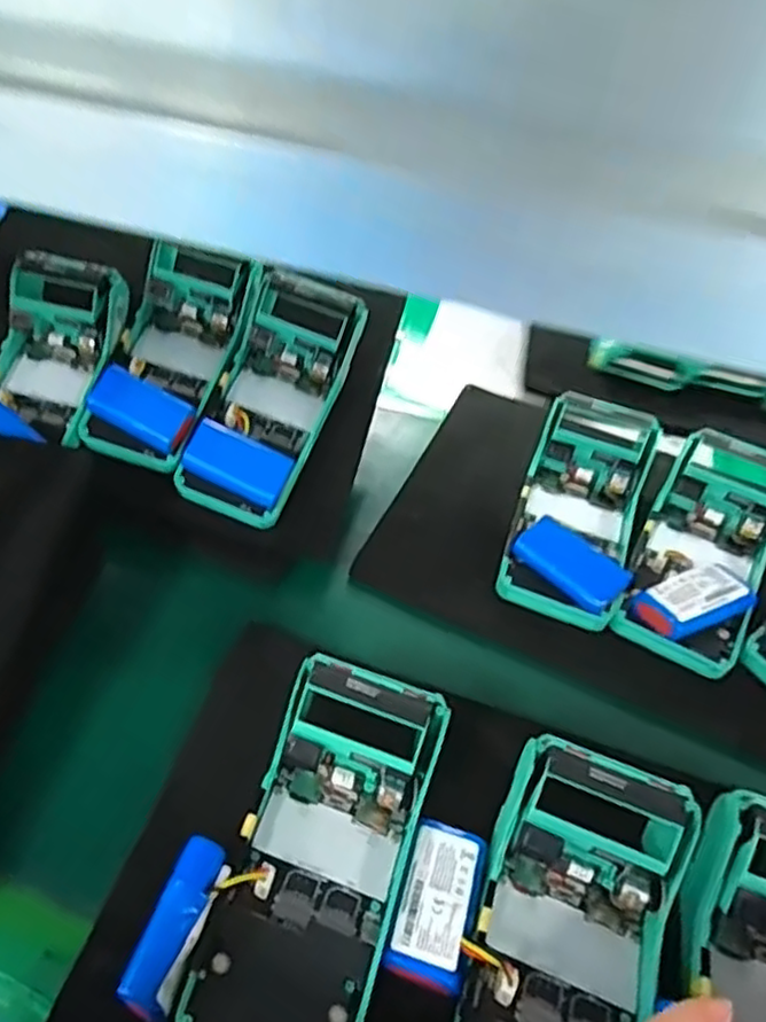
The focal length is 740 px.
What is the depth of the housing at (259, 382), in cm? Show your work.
Edge pixels: (320, 282), (223, 516)
Real span ≈ 17.6 cm
Span in the image = √((320 − 223)² + (516 − 282)²) = 253 px
Depth = focal length × real span ÷ span in the image = 740 × 17.6 ÷ 253 = 51.5 cm
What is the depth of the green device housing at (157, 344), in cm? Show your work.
Edge pixels: (214, 251), (123, 462)
Real span ≈ 16.2 cm
Span in the image = √((214 − 123)² + (462 − 251)²) = 230 px
Depth = focal length × real span ÷ span in the image = 740 × 16.2 ÷ 230 = 52.1 cm
